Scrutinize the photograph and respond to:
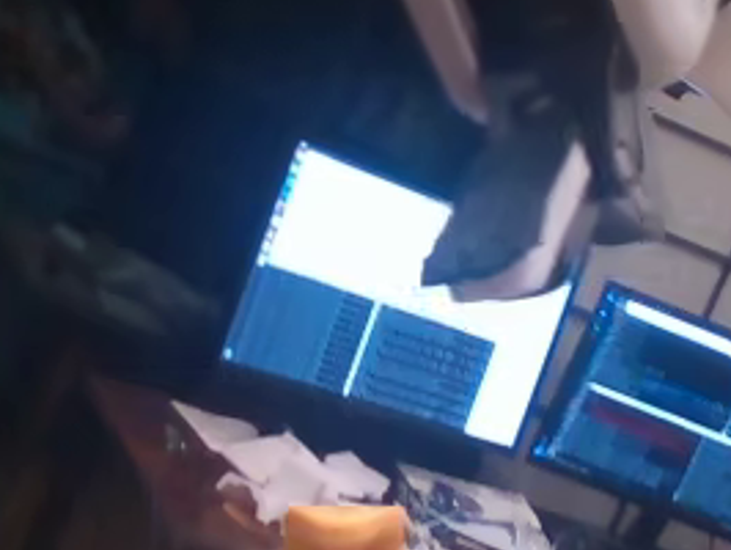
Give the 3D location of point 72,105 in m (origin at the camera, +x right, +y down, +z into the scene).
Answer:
(-0.412, -0.238, 2.360)

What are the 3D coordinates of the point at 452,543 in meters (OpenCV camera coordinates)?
(0.105, 0.325, 2.036)

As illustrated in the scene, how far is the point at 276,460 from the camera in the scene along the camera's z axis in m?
2.02

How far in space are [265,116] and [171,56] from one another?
6.17 inches

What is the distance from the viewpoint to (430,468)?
7.456 feet

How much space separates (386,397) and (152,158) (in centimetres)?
54.3

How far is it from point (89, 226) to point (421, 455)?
58.0 centimetres

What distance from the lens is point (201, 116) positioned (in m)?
2.39

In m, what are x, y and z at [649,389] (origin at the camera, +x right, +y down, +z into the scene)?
(0.381, 0.153, 2.245)

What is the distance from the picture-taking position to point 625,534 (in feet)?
7.87

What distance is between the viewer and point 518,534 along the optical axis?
2.19m

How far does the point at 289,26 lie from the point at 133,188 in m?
0.32

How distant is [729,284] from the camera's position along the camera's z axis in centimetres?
245.8

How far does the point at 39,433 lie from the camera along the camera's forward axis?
2434 millimetres

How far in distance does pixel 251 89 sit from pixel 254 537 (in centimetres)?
83.5

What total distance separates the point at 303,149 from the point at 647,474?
0.68 metres

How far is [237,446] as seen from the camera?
6.666ft

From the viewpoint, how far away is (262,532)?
5.849ft
